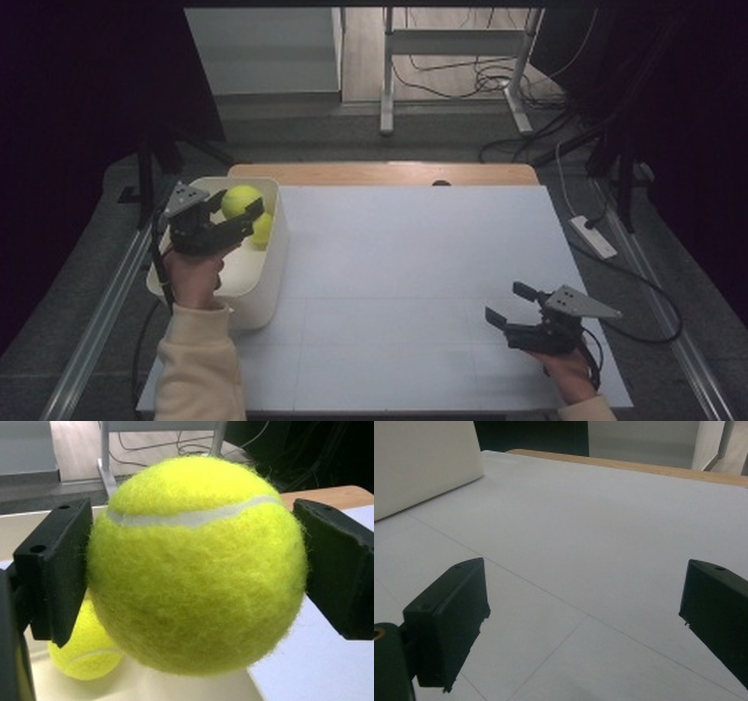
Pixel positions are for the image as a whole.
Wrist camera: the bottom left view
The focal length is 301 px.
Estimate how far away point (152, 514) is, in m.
0.062
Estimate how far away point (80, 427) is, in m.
2.416
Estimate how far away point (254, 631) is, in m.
0.062
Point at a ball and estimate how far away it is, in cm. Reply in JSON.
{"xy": [197, 566], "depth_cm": 5.8}
